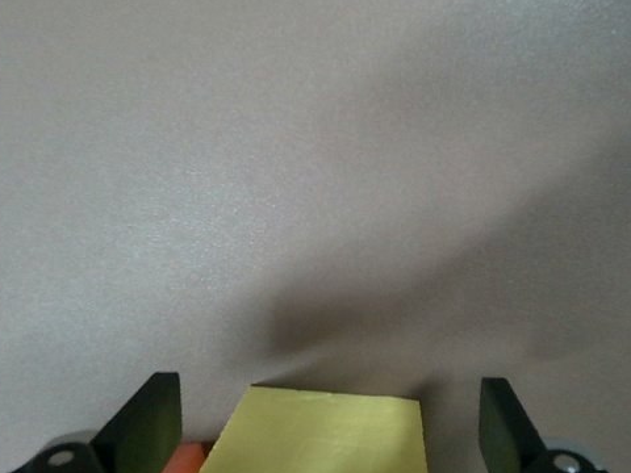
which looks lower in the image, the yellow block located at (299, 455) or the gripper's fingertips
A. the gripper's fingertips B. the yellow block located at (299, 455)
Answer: B
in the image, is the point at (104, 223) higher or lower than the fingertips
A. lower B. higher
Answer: B
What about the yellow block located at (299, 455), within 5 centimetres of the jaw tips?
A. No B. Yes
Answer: B
